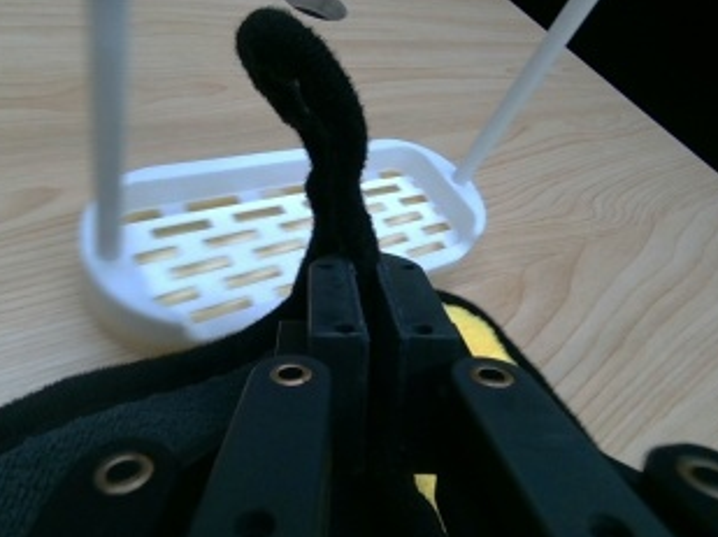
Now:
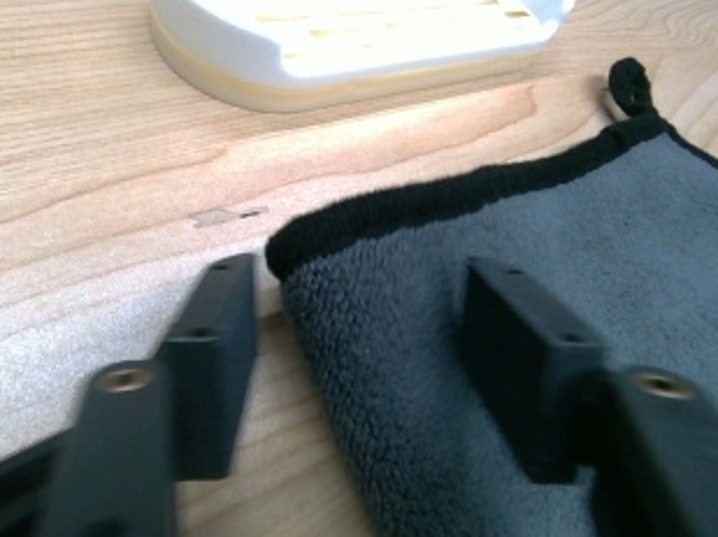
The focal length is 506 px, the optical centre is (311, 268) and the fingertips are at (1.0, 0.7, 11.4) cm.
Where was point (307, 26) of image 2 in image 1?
[223, 274]
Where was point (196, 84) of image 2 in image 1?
[116, 339]
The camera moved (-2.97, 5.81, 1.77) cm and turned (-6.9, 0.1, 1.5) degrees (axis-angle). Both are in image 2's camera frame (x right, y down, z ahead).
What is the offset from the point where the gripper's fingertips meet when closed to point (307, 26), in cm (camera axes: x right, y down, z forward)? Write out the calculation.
In image 1: (223, 274)
Lens distortion: small
Corrected for the turn = (223, 274) rotated by (6.9, -0.1, -1.5) degrees = (221, 215)
Shift in y = 215 - 26 = 189 px
Pixels from centre = 215 - 268 = -53 px
Depth = (focal length * move down - pixels from centre * move ahead) / shift = (506 * 5.81 - (-53) * 1.77) / 189 = (2939.86 - (-93.81)) / 189 = 3033.67 / 189 = 16.1 cm
Right of the camera = (x - centre x) * depth / focal length = (307 - 311) * 16.1 / 506 = -0.1 cm
Down from the camera = (y - centre y) * depth / focal length = (26 - 268) * 16.1 / 506 = -7.7 cm
From the fingertips = (right, down, depth) - fingertips = (-0.1, -7.7, 16.1) - (1.0, 0.7, 11.4) = (-1.1, -8.4, 4.7) cm
Between the fingers? no
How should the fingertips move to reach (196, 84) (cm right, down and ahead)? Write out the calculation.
In image 1: (116, 339)
Lens distortion: small
Corrected for the turn = (116, 339) rotated by (6.9, -0.1, -1.5) degrees = (118, 283)
Shift in y = 283 - 84 = 199 px
Pixels from centre = 283 - 268 = 15 px
Depth = (focal length * move down - pixels from centre * move ahead) / shift = (506 * 5.81 - 15 * 1.77) / 199 = (2939.86 - 26.55) / 199 = 2913.31 / 199 = 14.6 cm
Right of the camera = (x - centre x) * depth / focal length = (196 - 311) * 14.6 / 506 = -3.3 cm
Down from the camera = (y - centre y) * depth / focal length = (84 - 268) * 14.6 / 506 = -5.3 cm
From the fingertips = (right, down, depth) - fingertips = (-3.3, -5.3, 14.6) - (1.0, 0.7, 11.4) = (-4.3, -6.0, 3.2) cm
Between the fingers? no
